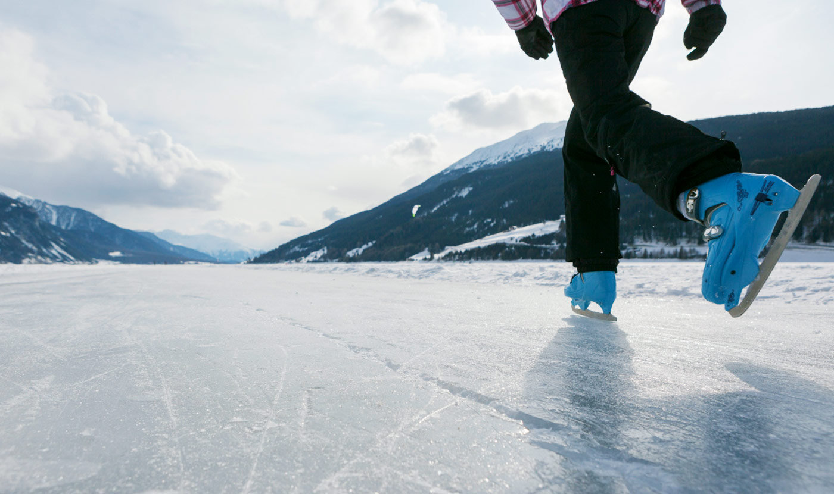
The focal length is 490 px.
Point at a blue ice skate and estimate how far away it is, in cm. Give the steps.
Position in the image: (736, 228)
Opposite edges: (715, 302), (752, 173)
Apparent size = √((752 − 715)² + (302 − 173)²) = 134 px
True size ≈ 23.9 cm
Distance from the camera = focal length × true size ÷ apparent size = 490 × 23.9 ÷ 134 = 87.4 cm
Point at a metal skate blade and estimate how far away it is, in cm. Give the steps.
Position in the image: (778, 245)
Opposite edges: (736, 316), (818, 175)
Apparent size = √((818 − 736)² + (316 − 175)²) = 163 px
True size ≈ 29.4 cm
Distance from the camera = focal length × true size ÷ apparent size = 490 × 29.4 ÷ 163 = 88.4 cm
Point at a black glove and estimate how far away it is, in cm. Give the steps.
Position in the image: (703, 30)
Opposite edges: (686, 58), (718, 5)
Apparent size = √((718 − 686)² + (58 − 5)²) = 62 px
True size ≈ 15.0 cm
Distance from the camera = focal length × true size ÷ apparent size = 490 × 15.0 ÷ 62 = 118.5 cm
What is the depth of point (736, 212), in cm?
85.8
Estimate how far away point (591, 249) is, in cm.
138.5
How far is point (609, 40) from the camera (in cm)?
105.8
